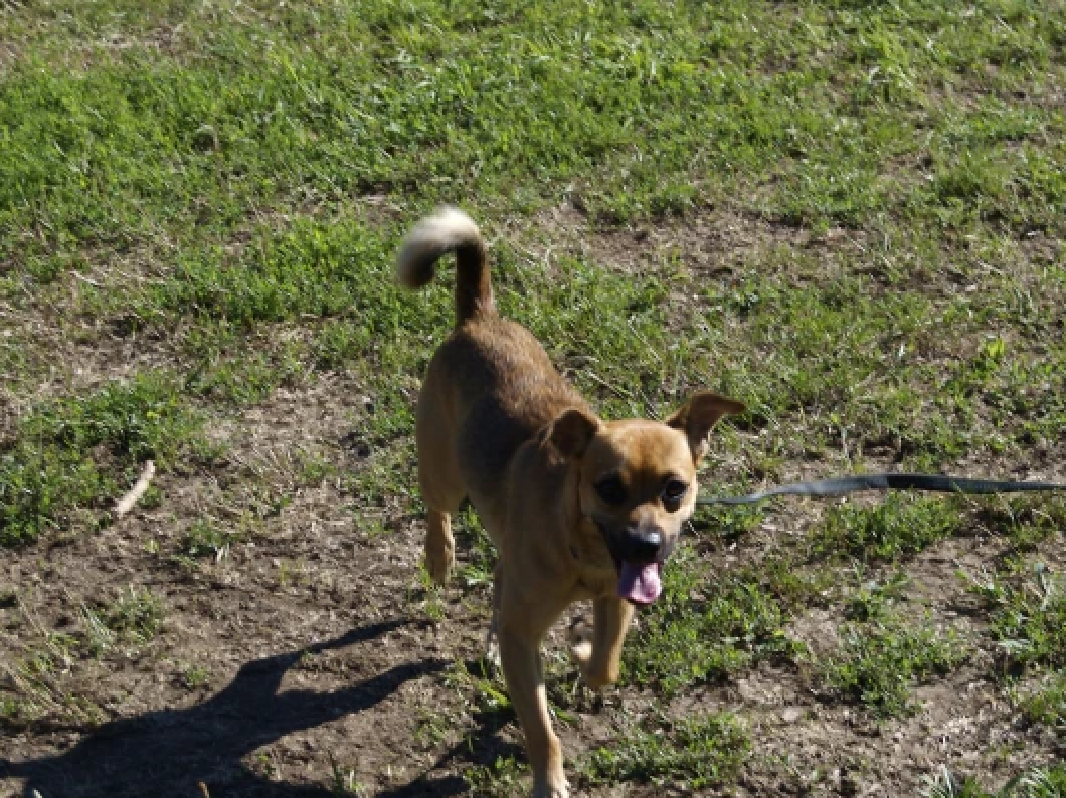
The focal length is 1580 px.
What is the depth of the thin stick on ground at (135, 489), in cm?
657.0
